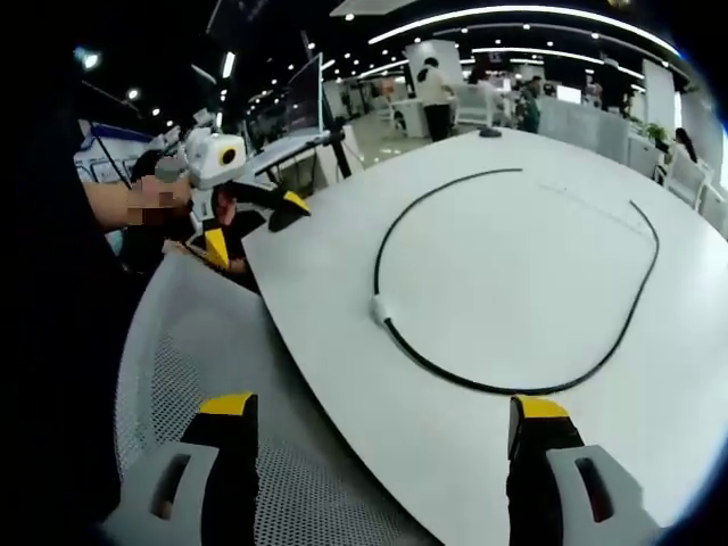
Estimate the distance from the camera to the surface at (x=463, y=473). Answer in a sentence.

Measured from the camera, the surface at (x=463, y=473) is 13.5 cm away.

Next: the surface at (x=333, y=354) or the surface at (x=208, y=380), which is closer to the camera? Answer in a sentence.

From the camera's viewpoint, the closer of the surface at (x=333, y=354) and the surface at (x=208, y=380) is the surface at (x=208, y=380).

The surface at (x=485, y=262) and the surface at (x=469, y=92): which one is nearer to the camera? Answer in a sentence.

In the comparison between the surface at (x=485, y=262) and the surface at (x=469, y=92), the closer to the camera is the surface at (x=485, y=262).

